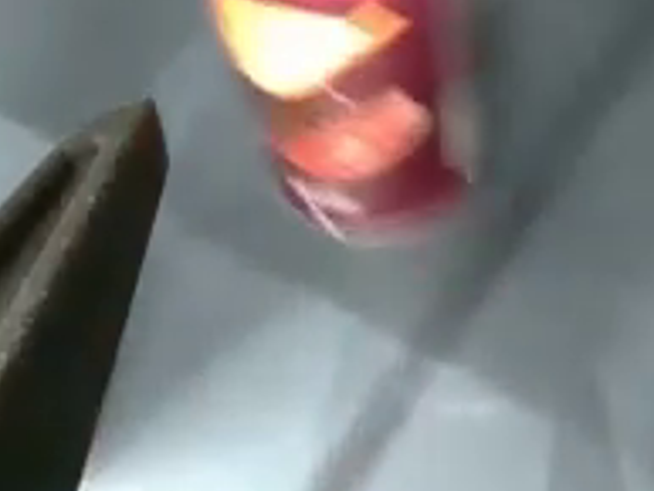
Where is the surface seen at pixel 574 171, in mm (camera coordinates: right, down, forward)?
(81, -24, 357)

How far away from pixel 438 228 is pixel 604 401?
0.252 feet

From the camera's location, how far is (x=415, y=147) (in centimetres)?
30.3

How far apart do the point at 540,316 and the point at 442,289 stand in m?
0.031

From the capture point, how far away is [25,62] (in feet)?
1.295

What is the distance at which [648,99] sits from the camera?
0.367 metres

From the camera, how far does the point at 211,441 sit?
1.073 ft

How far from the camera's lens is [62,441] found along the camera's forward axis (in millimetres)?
97

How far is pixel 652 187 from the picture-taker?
1.148 feet

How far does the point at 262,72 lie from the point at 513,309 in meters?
0.110

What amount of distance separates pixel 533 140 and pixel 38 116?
0.164 m

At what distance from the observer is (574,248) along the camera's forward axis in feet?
1.125

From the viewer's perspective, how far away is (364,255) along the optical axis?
13.80 inches

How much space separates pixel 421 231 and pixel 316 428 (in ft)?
0.229

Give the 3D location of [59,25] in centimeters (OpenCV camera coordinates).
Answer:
(-9.2, -7.7, 40.1)

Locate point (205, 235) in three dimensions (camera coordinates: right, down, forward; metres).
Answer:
(-0.037, -0.004, 0.358)

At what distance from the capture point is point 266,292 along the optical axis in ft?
1.142
